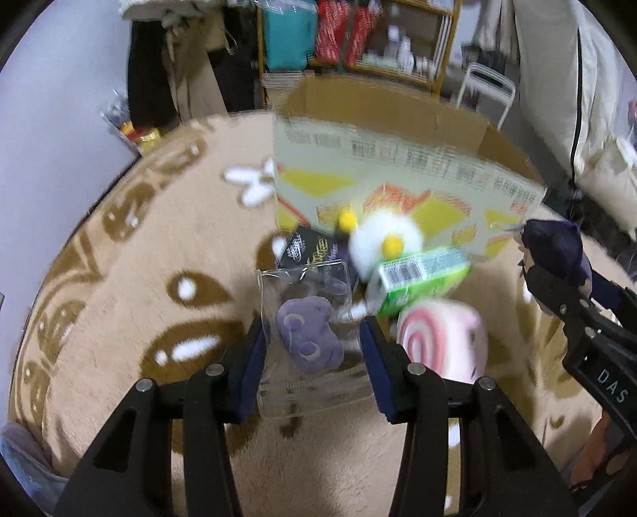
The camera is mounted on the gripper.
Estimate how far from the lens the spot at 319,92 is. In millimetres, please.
240 mm.

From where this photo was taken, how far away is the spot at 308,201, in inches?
8 in.

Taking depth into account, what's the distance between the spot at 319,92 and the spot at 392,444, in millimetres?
358 mm.

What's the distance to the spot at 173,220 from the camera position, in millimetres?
241 mm.

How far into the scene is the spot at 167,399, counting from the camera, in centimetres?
6 cm.

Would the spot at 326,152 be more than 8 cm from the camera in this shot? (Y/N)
Y.

